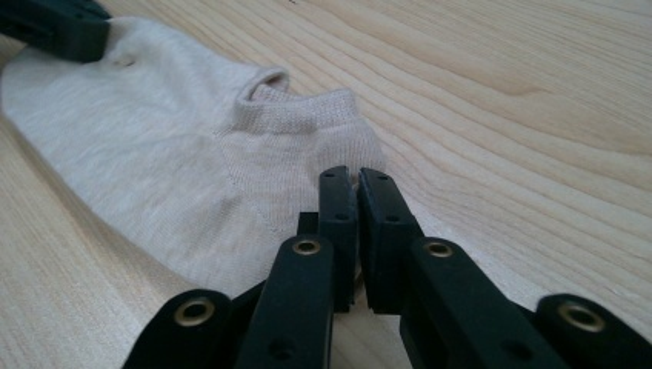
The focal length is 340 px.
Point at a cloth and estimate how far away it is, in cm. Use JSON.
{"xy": [171, 129], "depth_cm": 12.0}
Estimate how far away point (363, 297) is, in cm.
9.2
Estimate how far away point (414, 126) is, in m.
0.139
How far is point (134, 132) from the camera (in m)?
0.121
